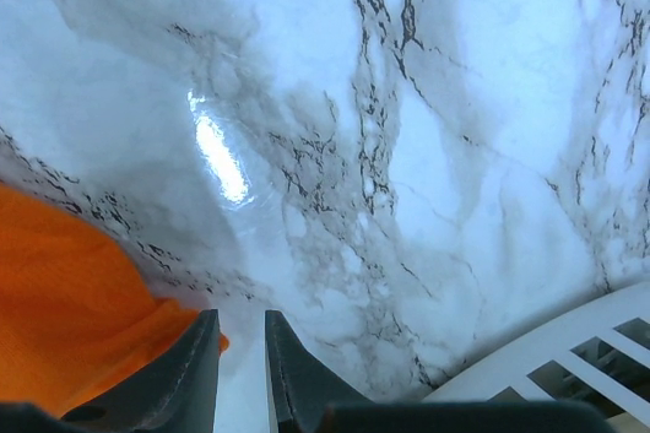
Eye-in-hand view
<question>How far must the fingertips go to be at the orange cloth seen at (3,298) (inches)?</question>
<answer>Looks like 2.7 inches.</answer>
